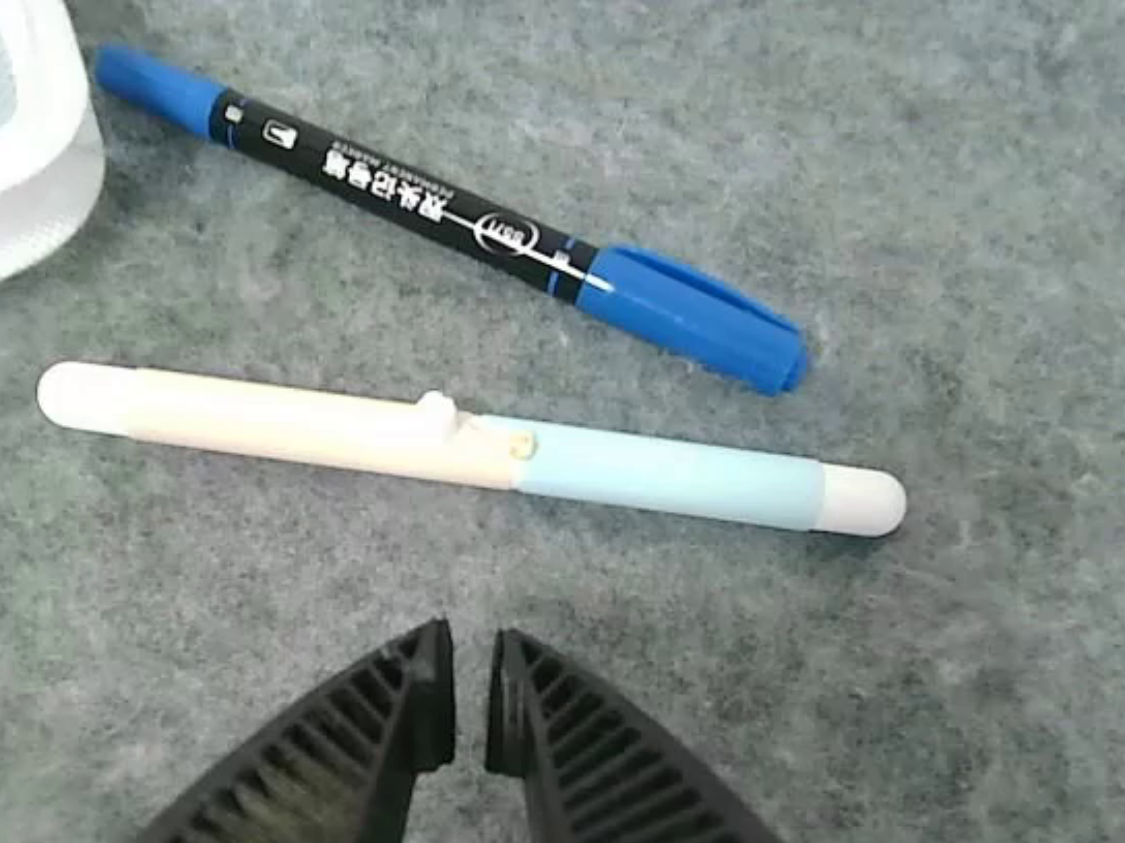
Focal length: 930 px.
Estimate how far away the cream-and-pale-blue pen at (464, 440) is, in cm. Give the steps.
Physical span ≈ 14.4 cm
Edge pixels: (40, 383), (905, 500)
Apparent span = √((905 − 40)² + (500 − 383)²) = 873 px
Distance from the camera = focal length × physical span / apparent span = 930 × 14.4 / 873 = 15.3 cm
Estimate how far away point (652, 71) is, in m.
0.187
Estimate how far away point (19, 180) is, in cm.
15.1
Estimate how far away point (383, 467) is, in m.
0.153
